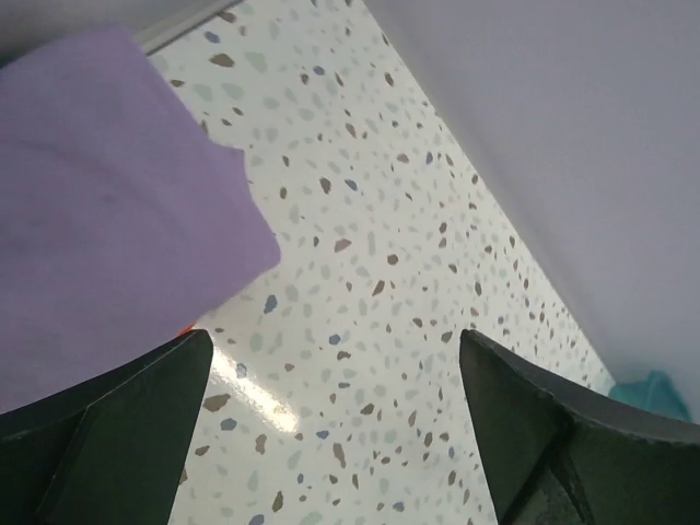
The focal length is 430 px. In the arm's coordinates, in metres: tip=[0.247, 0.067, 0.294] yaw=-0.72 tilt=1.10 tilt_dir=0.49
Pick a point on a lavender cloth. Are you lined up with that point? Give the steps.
Lavender cloth: at (135, 229)
Spot straight below the gripper: (159, 330)
Error right in the image ≈ -0.039 m
Error up in the image ≈ 0.069 m
Image right, in the arm's axes = (cos(yaw), sin(yaw)) = (cos(-0.72), sin(-0.72)) = (0.752, -0.659)
Image up, in the arm's axes = (-sin(yaw), cos(yaw)) = (0.659, 0.752)
Move = error right × image right + error up × image up = -0.039 × (0.752, -0.659) + 0.069 × (0.659, 0.752) = (0.016, 0.078) m
Goal = tip + move = (0.247, 0.067) + (0.016, 0.078) = (0.263, 0.145) m
Distance to move = √(0.016² + 0.078²) = 0.080 m
Lined up (within 0.02 m)? 0.080 ≥ 0.02, so no
